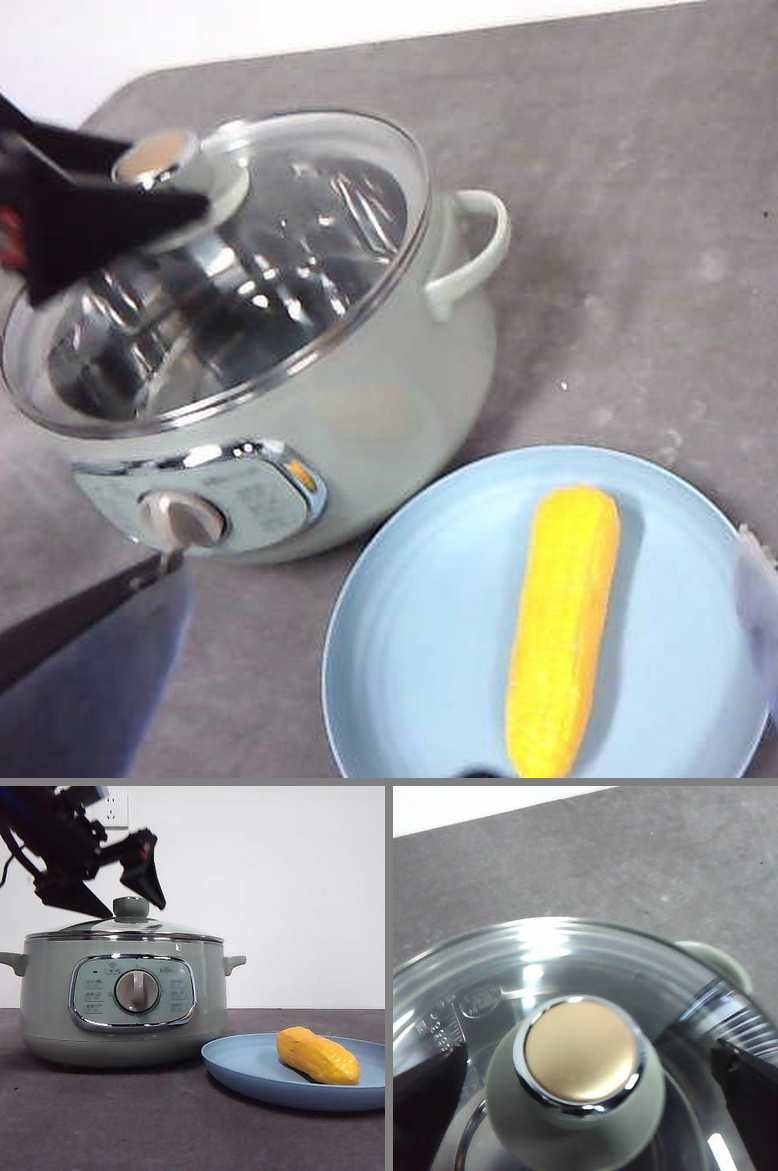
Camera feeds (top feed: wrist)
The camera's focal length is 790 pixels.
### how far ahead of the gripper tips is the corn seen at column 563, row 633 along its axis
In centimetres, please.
Looks like 15.7 cm.

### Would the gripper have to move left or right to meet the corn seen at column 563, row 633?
From what I can see, right.

